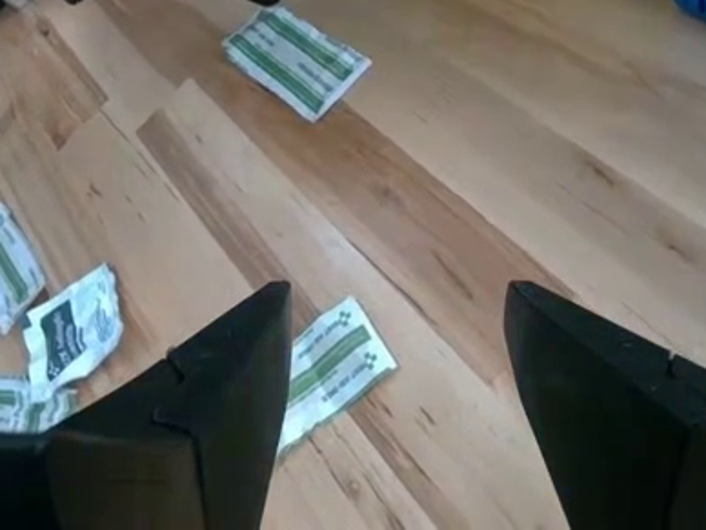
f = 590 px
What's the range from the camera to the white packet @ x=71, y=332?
28.2cm
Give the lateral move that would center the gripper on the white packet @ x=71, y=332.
left 14.6cm
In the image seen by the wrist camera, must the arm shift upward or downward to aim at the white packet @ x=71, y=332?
down
